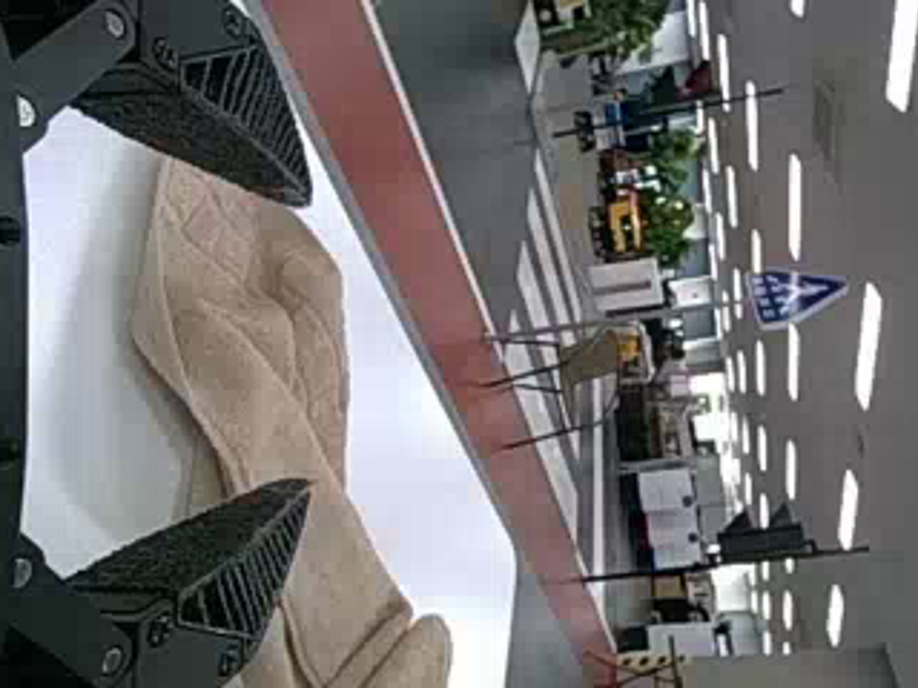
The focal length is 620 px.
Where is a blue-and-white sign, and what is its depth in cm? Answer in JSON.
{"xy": [790, 293], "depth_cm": 328.5}
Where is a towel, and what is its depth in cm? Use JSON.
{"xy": [236, 325], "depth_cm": 34.5}
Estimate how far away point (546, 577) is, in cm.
429.5
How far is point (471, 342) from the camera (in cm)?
344.4
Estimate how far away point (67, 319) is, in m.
0.28
